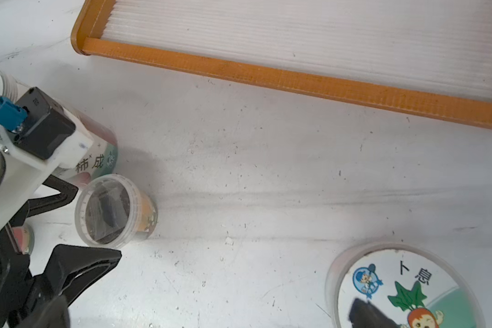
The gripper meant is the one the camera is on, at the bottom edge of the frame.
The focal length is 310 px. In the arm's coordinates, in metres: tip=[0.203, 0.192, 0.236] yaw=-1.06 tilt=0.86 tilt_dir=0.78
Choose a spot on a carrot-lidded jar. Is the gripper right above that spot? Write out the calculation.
Carrot-lidded jar: at (412, 298)
Where the gripper would land: (274, 285)
Offset right in the image: about 0.092 m
Offset up in the image: about -0.001 m
Image right, in the arm's axes = (cos(yaw), sin(yaw)) = (cos(-1.06), sin(-1.06)) = (0.489, -0.872)
Image up, in the arm's axes = (-sin(yaw), cos(yaw)) = (0.872, 0.489)
Move = offset right * image right + offset up * image up = 0.092 * (0.489, -0.872) + (-0.001) * (0.872, 0.489) = (0.044, -0.081) m
Target = tip + move = (0.203, 0.192) + (0.044, -0.081) = (0.247, 0.111) m
Length of the move = sqrt(0.044^2 + (-0.081)^2) = 0.092 m
Lined up (within 0.02 m)? 0.092 >= 0.02, so no
